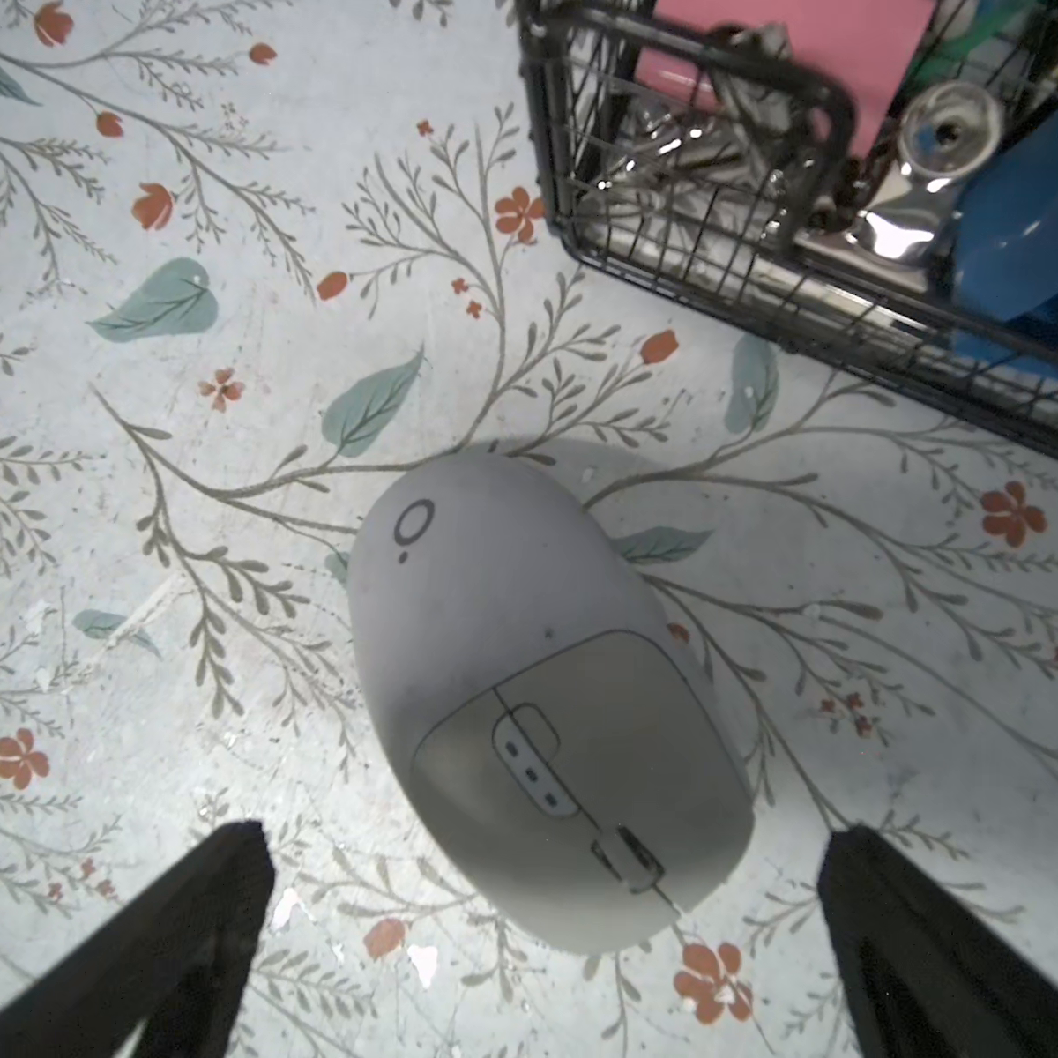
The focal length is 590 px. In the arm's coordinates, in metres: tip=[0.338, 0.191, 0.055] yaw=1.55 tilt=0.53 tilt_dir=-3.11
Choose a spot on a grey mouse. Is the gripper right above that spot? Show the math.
Grey mouse: pixel (547, 706)
Spot straight below the gripper: (557, 819)
Error right in the picture ≈ -0.001 m
Error up in the picture ≈ 0.020 m
Picture right, in the arm's axes = (cos(yaw), sin(yaw)) = (cos(1.55), sin(1.55)) = (0.021, 1.000)
Picture up, in the arm's axes = (-sin(yaw), cos(yaw)) = (-1.000, 0.021)
Move = error right * picture right + error up * picture up = -0.001 * (0.021, 1.000) + 0.020 * (-1.000, 0.021) = (-0.020, -0.001) m
Target = tip + move = (0.338, 0.191) + (-0.020, -0.001) = (0.318, 0.190) m
Distance to move = sqrt((-0.020)^2 + (-0.001)^2) = 0.02002 m
Lined up (within 0.02 m)? 0.02002 >= 0.02, so no
